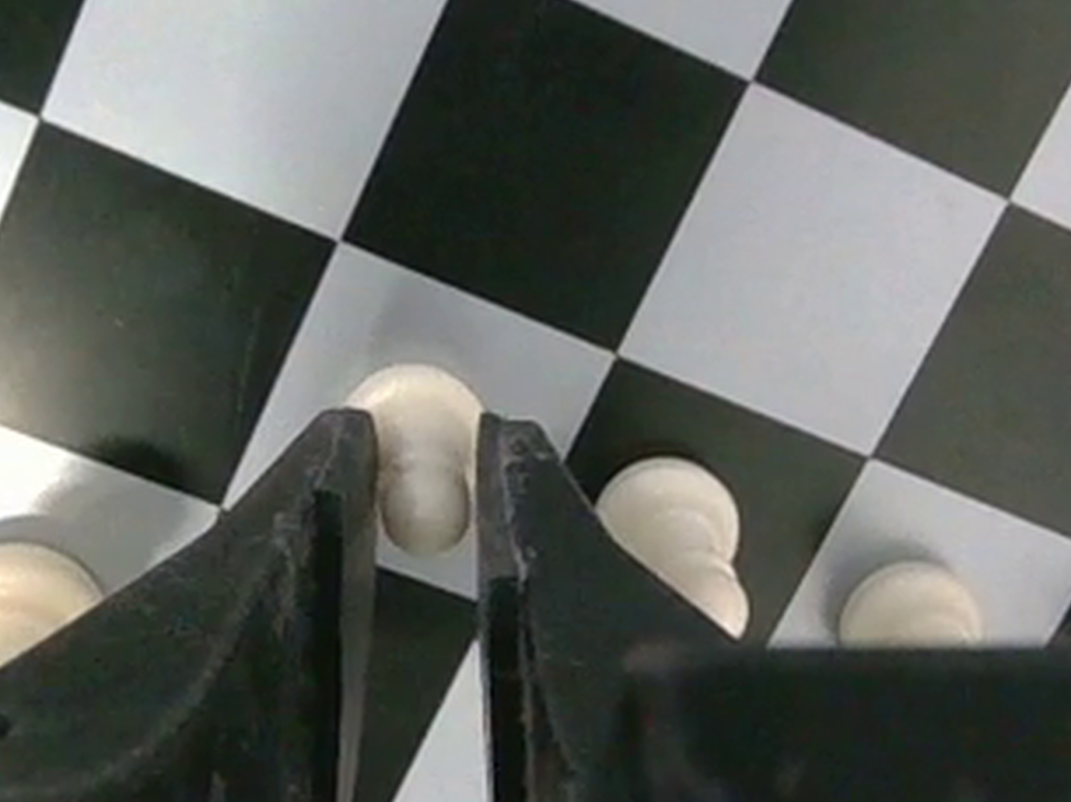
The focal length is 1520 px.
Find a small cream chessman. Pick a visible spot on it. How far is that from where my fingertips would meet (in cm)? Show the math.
Where the fingertips would meet: at (427, 450), depth ≈ 14.9 cm
Small cream chessman: at (414, 422), depth ≈ 15.9 cm
Forward = object depth − fingertip depth = 15.9 − 14.9 = 1.0 cm
Right of the fingertips ≈ -0.2 cm
Down from the fingertips ≈ -0.2 cm
Straight-line distance = √(forward² + right² + down²) = √(1.0² + (-0.2)² + (-0.2)²) = 1.0 cm
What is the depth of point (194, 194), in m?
0.152
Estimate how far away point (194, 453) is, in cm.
15.9
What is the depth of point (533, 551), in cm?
10.9
